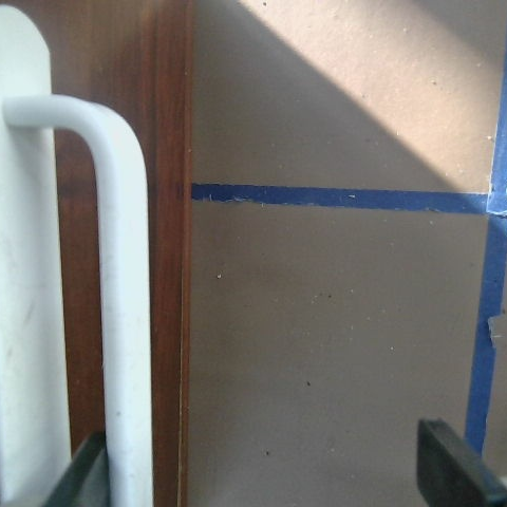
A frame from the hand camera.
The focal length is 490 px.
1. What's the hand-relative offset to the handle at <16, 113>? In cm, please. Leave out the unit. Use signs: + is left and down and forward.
(6.5, -9.7, -2.9)
